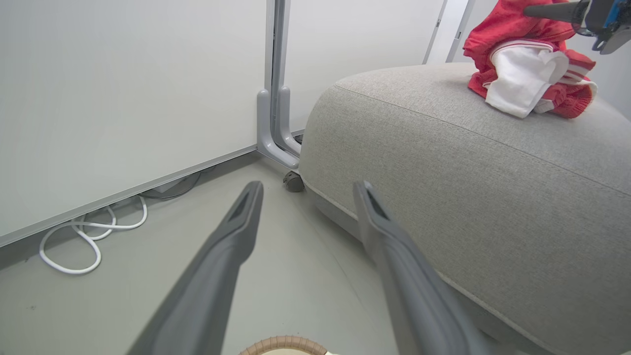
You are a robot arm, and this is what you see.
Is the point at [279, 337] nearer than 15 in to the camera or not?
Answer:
yes
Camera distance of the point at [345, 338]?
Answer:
Estimated at 39.6 cm.
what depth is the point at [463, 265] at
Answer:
Roughly 33.7 cm.
